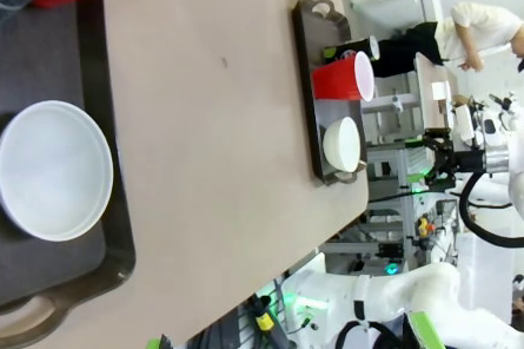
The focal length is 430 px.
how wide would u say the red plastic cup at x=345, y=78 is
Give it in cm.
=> 7.9 centimetres
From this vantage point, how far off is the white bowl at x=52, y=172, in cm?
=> 36.1 centimetres
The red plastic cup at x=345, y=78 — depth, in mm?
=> 802 millimetres
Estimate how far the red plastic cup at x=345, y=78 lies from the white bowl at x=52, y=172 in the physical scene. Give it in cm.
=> 59.6 centimetres
